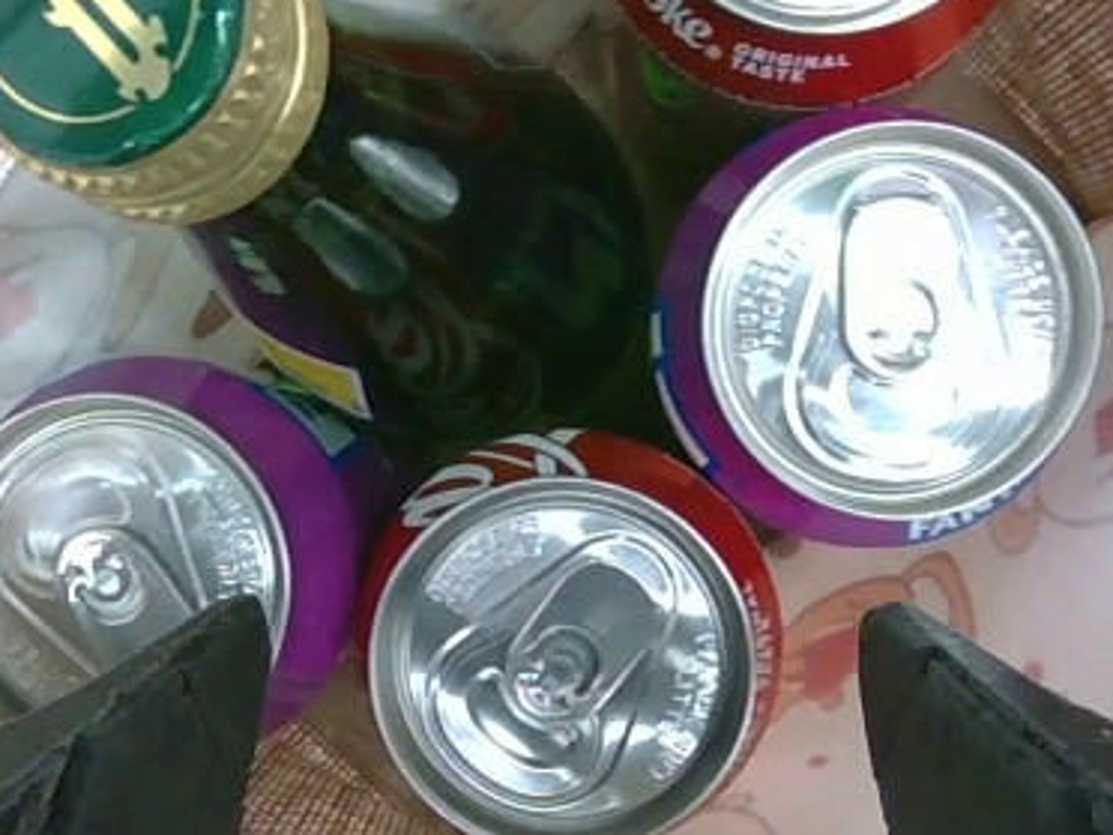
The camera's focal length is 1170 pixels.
Camera distance of the purple can @ (878, 309)? Answer: Approximately 15.7 cm
How wide should I open the fingers to get around the purple can @ (878, 309)? Answer: Approximately 6.0 cm
Estimate how far the purple can @ (878, 309) lies from the red cola can @ (572, 609) in the physical scene. Answer: Approximately 5.8 cm
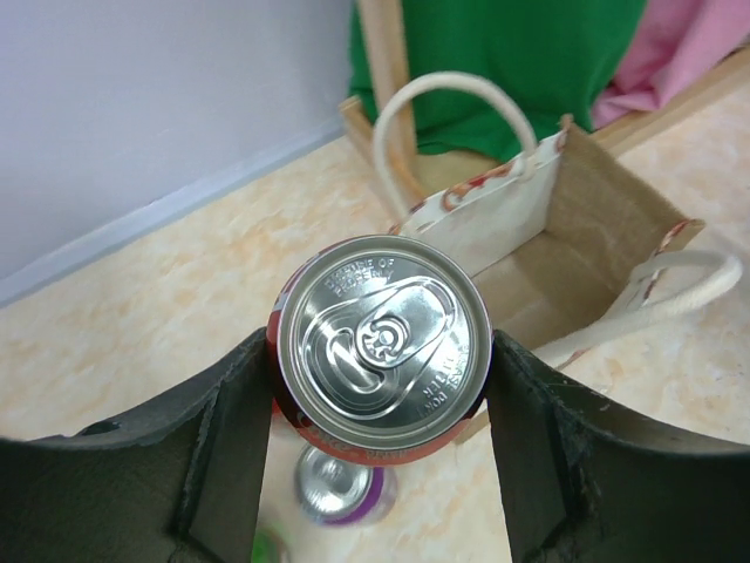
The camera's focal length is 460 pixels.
Camera distance of the red beverage can @ (379, 337)? Answer: Approximately 11.6 cm
How wide should I open the fingers to get around the red beverage can @ (379, 337)? Answer: Approximately 5.7 cm
Estimate how far the red beverage can @ (379, 337) lies from the white loop handle @ (451, 81) in the physical scene. Answer: Approximately 22.5 cm
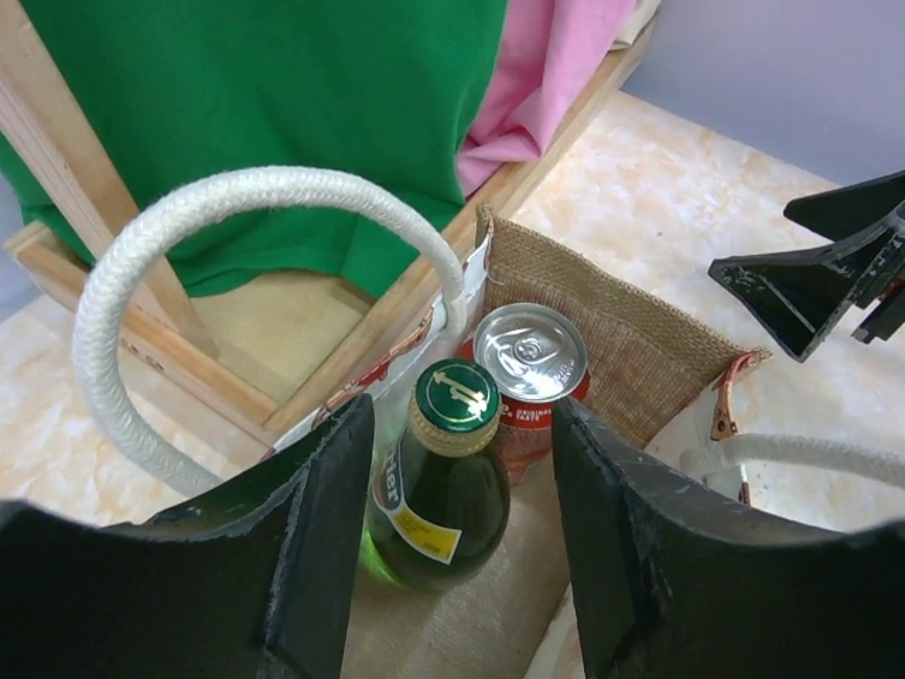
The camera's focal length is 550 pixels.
Camera distance of the bottle @ (439, 501)? Answer: Approximately 20.0 cm
How wide should I open the fingers to get around the green-and-gold cap @ (454, 409)? Answer: Approximately 2.5 cm
Estimate how far the red can @ (532, 350) lies from the bottle @ (439, 501) in the physical scene. Answer: Approximately 8.8 cm
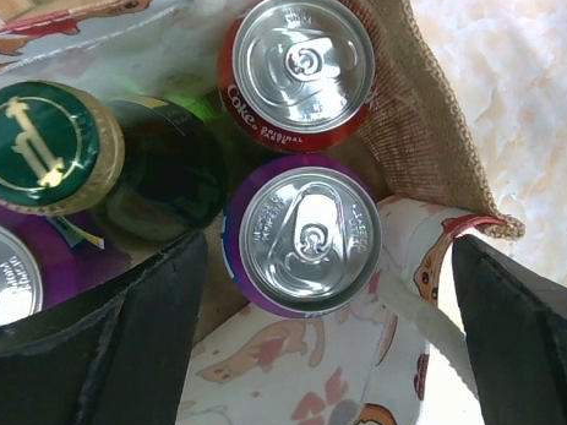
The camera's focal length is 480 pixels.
Camera distance of the purple can @ (300, 236)? Answer: Approximately 17.6 cm
Estimate how far the green-capped bottle @ (53, 151) lies from the purple can @ (300, 236) in the physical scene. Answer: Approximately 9.7 cm
